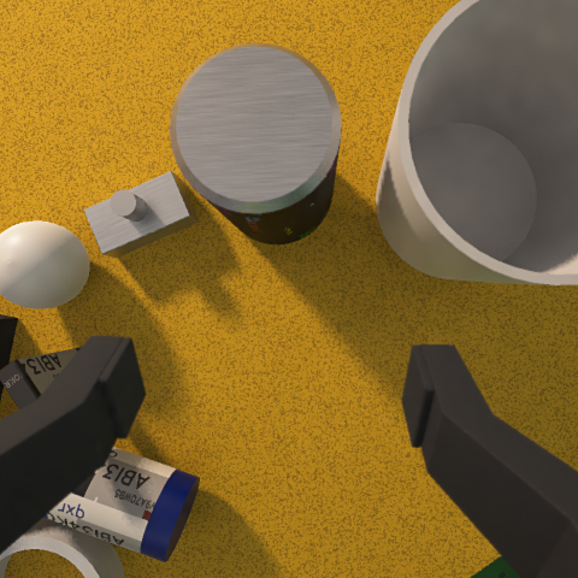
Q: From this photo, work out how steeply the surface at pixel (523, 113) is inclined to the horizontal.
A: 86 degrees
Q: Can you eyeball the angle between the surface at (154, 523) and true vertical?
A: 77 degrees
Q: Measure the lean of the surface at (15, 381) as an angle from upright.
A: 90 degrees
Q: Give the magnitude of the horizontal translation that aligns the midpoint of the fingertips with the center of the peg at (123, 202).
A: 13 centimeters
